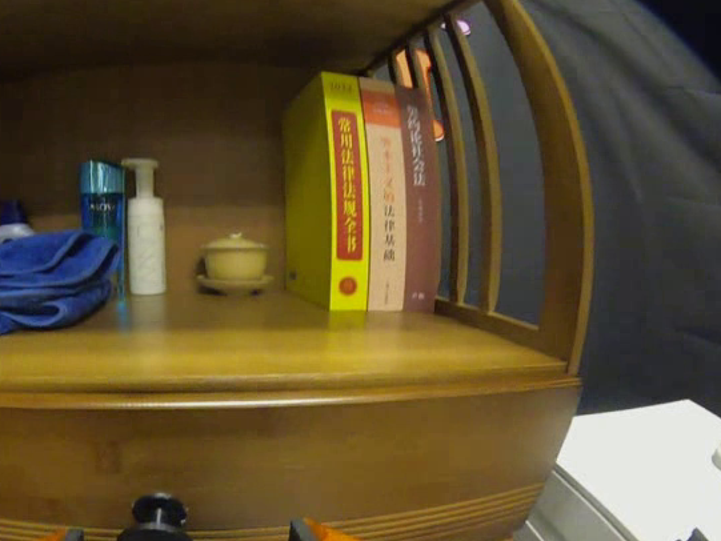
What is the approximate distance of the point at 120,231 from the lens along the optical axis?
0.495 metres

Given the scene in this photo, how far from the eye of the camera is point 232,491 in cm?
21.7

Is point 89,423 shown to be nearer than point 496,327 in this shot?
Yes

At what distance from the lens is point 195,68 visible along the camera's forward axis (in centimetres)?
57.9

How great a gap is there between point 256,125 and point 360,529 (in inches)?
23.39

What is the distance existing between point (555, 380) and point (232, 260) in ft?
1.282

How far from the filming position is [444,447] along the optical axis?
27.0 cm

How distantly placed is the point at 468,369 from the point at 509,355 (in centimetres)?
6.1

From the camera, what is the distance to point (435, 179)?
50.2 centimetres

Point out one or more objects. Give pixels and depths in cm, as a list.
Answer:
- small lidded cup [235,261]: 52.1 cm
- white pump bottle [144,227]: 51.4 cm
- folded blue towel [5,284]: 26.5 cm

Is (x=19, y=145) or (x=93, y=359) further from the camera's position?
(x=19, y=145)

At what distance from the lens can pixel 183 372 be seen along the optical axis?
0.729 ft

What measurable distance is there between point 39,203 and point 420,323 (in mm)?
533

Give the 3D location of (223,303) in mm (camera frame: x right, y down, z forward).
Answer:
(-149, 40, 457)

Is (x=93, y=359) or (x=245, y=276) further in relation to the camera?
(x=245, y=276)

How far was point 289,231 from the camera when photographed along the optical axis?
0.603 m

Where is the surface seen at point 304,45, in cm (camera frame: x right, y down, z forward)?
(-3.8, -38.1, 56.7)

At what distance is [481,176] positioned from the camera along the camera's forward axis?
1.400ft
